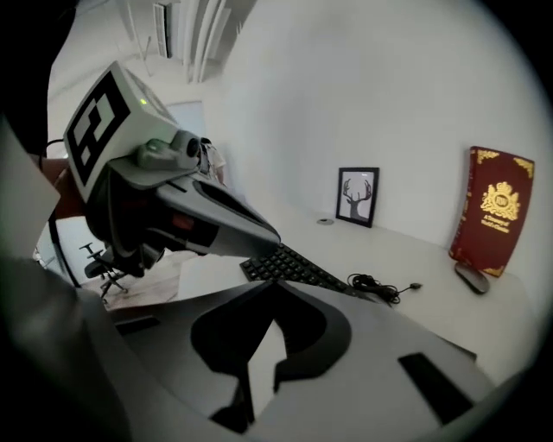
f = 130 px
Query: What's the range from the camera to point <265, 154> (cm)? Number only.
Result: 90.2
Query: What's the range from the camera to point <314, 233> (cm)? Number only.
Result: 41.4
Query: What's the range from the camera to point <377, 271> (cm)? Number only.
Result: 21.7
Query: What's the range from the camera to point <361, 205> (cm)? Number only.
Result: 40.9
Query: What's the range from the camera to point <248, 252> (cm)? Number only.
Result: 8.6
Query: What's the range from the camera to point <276, 139> (cm)? Number only.
Result: 74.4
Query: Tell me the distance from the viewpoint to point <232, 281>. [cm] Number only.
Result: 25.2
